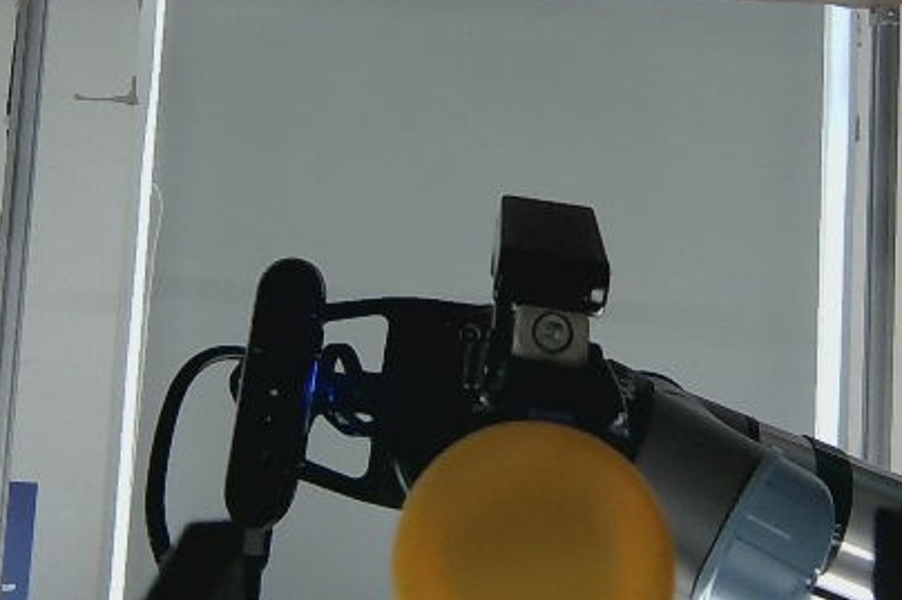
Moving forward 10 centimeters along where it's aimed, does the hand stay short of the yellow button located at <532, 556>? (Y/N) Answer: N.
